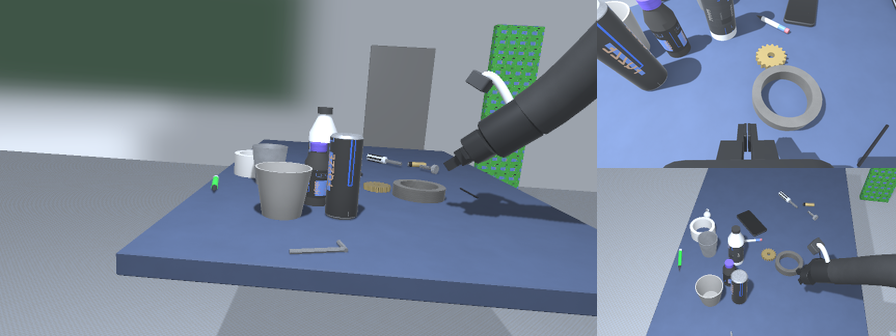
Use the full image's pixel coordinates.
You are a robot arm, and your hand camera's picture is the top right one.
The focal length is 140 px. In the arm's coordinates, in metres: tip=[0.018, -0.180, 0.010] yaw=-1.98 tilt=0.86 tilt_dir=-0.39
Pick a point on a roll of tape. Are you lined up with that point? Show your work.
Roll of tape: at (797, 79)
Spot straight below the gripper: (749, 142)
Error right in the picture ≈ 0.082 m
Error up in the picture ≈ 0.095 m
Picture right, in the arm's axes = (cos(yaw), sin(yaw)) = (cos(-1.98), sin(-1.98)) = (-0.398, -0.917)
Picture up, in the arm's axes = (-sin(yaw), cos(yaw)) = (0.917, -0.398)
Move = error right · picture right + error up · picture up = 0.082 · (-0.398, -0.917) + 0.095 · (0.917, -0.398) = (0.054, -0.113) m
New position = tip + move = (0.018, -0.180) + (0.054, -0.113) = (0.072, -0.293) m
Distance to move = √(0.054² + (-0.113)²) = 0.125 m
Lined up (within 0.02 m)? 0.125 ≥ 0.02, so no
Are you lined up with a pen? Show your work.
Pen: at (774, 24)
Spot straight below the gripper: (749, 142)
Error right in the picture ≈ 0.061 m
Error up in the picture ≈ 0.240 m
Picture right, in the arm's axes = (cos(yaw), sin(yaw)) = (cos(-1.98), sin(-1.98)) = (-0.398, -0.917)
Picture up, in the arm's axes = (-sin(yaw), cos(yaw)) = (0.917, -0.398)
Move = error right · picture right + error up · picture up = 0.061 · (-0.398, -0.917) + 0.240 · (0.917, -0.398) = (0.196, -0.151) m
New position = tip + move = (0.018, -0.180) + (0.196, -0.151) = (0.214, -0.331) m
Distance to move = √(0.196² + (-0.151)²) = 0.247 m
Lined up (within 0.02 m)? 0.247 ≥ 0.02, so no
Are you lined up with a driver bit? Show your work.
Driver bit: at (872, 145)
Spot straight below the gripper: (749, 142)
Error right in the picture ≈ 0.167 m
Error up in the picture ≈ -0.008 m
Picture right, in the arm's axes = (cos(yaw), sin(yaw)) = (cos(-1.98), sin(-1.98)) = (-0.398, -0.917)
Picture up, in the arm's axes = (-sin(yaw), cos(yaw)) = (0.917, -0.398)
Move = error right · picture right + error up · picture up = 0.167 · (-0.398, -0.917) + (-0.008) · (0.917, -0.398) = (-0.074, -0.150) m
New position = tip + move = (0.018, -0.180) + (-0.074, -0.150) = (-0.056, -0.330) m
Distance to move = √((-0.074)² + (-0.150)²) = 0.167 m
Lined up (within 0.02 m)? 0.167 ≥ 0.02, so no
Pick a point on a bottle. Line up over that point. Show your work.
Bottle: at (665, 27)
Spot straight below the gripper: (749, 142)
Error right in the picture ≈ -0.129 m
Error up in the picture ≈ 0.164 m
Picture right, in the arm's axes = (cos(yaw), sin(yaw)) = (cos(-1.98), sin(-1.98)) = (-0.398, -0.917)
Picture up, in the arm's axes = (-sin(yaw), cos(yaw)) = (0.917, -0.398)
Move = error right · picture right + error up · picture up = -0.129 · (-0.398, -0.917) + 0.164 · (0.917, -0.398) = (0.202, 0.053) m
New position = tip + move = (0.018, -0.180) + (0.202, 0.053) = (0.220, -0.127) m
Distance to move = √(0.202² + 0.053²) = 0.209 m
Lined up before the move (within 0.02 m)? 0.209 ≥ 0.02, so no
